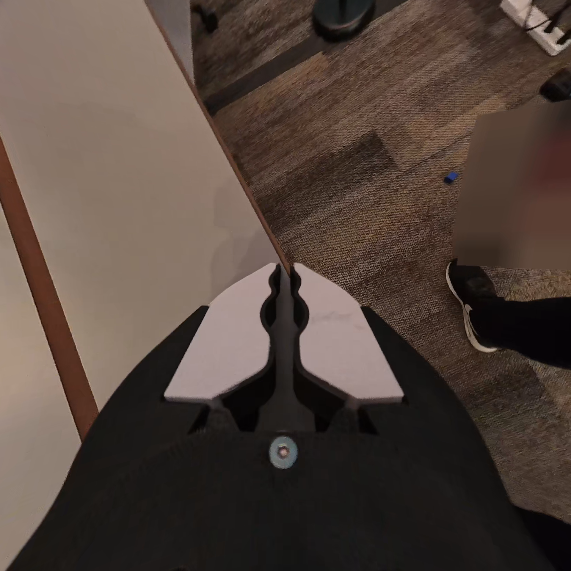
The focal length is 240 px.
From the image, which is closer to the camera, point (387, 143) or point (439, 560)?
point (439, 560)

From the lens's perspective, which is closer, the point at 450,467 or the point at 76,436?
the point at 450,467

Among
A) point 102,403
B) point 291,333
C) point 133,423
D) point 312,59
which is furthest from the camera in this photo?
point 312,59

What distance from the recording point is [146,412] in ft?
0.195

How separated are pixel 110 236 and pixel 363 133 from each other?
3.406 ft

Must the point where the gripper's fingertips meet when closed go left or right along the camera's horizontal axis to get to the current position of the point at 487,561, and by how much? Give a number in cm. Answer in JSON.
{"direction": "right", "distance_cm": 3.1}

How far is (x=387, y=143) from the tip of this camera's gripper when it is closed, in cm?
101.2

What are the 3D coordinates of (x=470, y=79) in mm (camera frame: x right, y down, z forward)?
(671, -746, 867)

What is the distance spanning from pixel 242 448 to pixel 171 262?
0.138 m

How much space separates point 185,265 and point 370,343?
0.127m

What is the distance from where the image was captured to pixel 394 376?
6.8 centimetres

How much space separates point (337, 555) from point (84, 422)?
0.657ft

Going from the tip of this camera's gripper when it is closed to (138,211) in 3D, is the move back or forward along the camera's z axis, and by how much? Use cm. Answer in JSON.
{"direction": "forward", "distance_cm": 2.5}

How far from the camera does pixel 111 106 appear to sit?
0.584 ft

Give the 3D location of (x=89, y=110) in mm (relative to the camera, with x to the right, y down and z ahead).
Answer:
(-149, -133, 182)

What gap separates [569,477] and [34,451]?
1.288 m

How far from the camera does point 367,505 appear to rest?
42mm

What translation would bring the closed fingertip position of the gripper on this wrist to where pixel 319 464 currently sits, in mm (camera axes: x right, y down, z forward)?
(7, 46, -95)

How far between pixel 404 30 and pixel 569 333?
118.5cm

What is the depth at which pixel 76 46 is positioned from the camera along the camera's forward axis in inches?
7.41

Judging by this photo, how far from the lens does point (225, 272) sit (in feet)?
0.498

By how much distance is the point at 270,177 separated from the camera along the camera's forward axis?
99.9 centimetres

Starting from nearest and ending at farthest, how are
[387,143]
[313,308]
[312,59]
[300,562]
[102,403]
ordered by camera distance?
[300,562] → [313,308] → [102,403] → [387,143] → [312,59]

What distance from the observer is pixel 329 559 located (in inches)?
1.46

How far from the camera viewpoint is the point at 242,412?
7.1cm

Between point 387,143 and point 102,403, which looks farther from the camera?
point 387,143

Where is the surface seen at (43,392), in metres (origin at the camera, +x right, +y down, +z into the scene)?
(-0.174, 0.077, 0.172)
